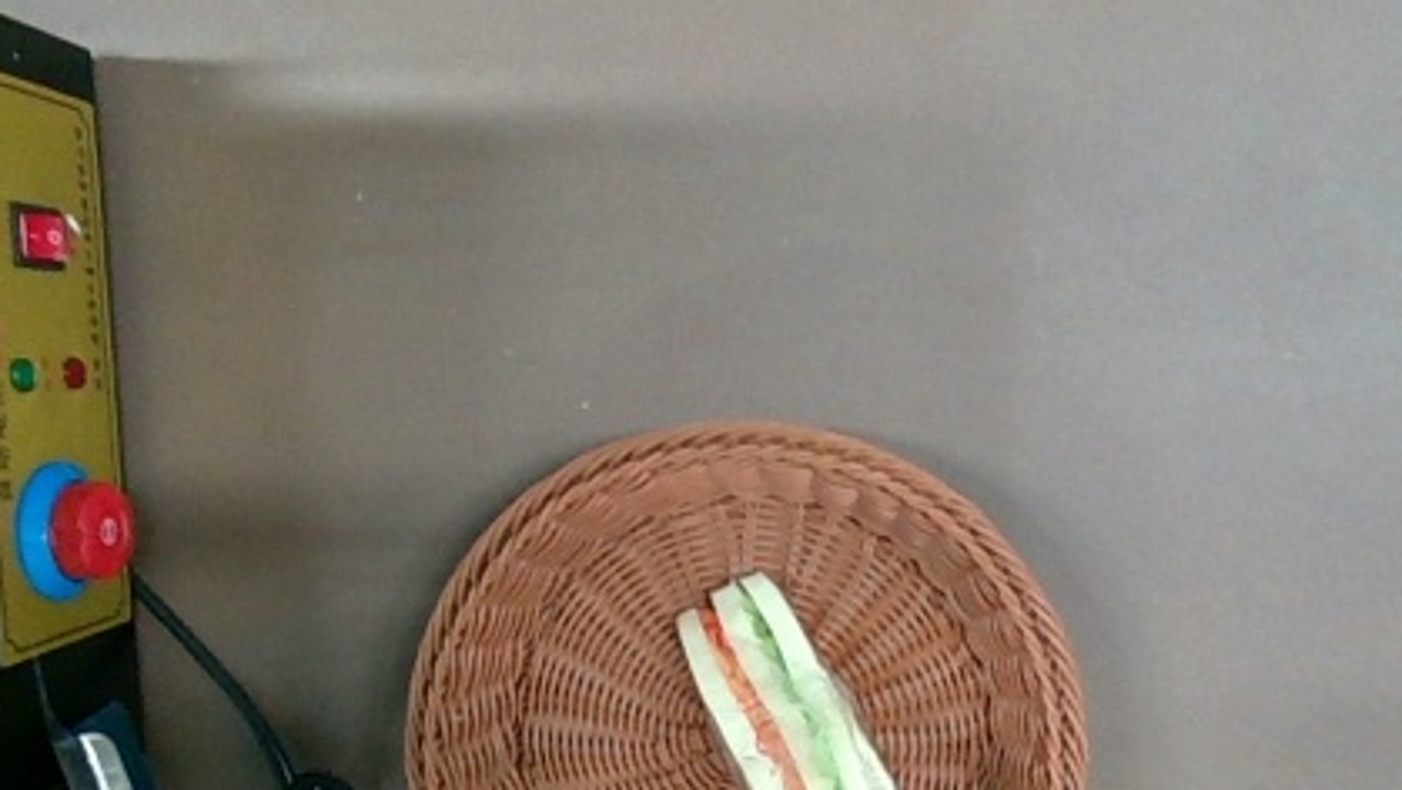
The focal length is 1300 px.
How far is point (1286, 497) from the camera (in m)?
0.584
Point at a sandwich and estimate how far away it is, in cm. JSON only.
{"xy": [818, 781], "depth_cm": 53.1}
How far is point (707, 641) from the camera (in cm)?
56.4
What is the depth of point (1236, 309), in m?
0.574
